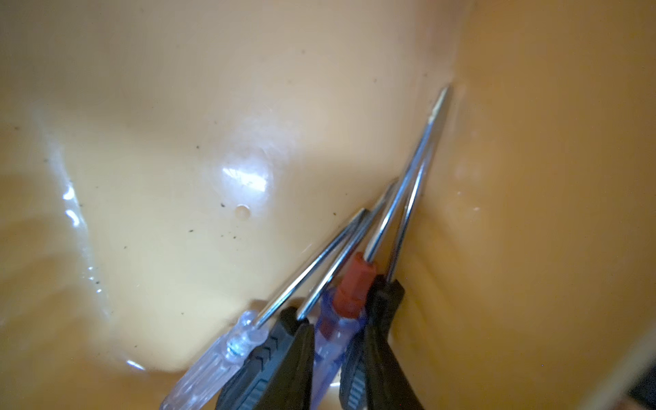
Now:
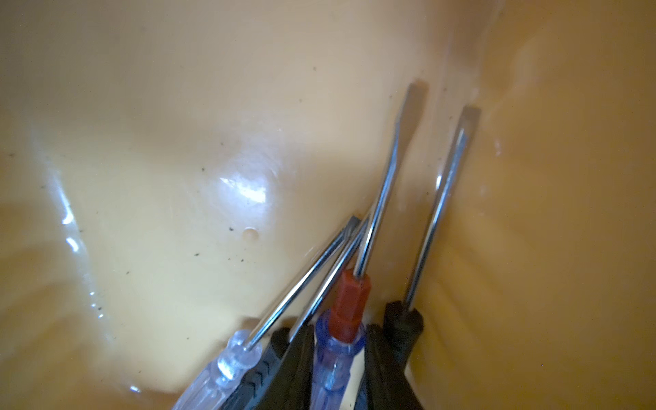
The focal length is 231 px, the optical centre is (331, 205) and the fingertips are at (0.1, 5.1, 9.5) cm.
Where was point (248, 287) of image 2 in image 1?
[241, 264]
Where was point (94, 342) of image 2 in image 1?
[92, 315]
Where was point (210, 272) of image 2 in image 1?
[203, 248]
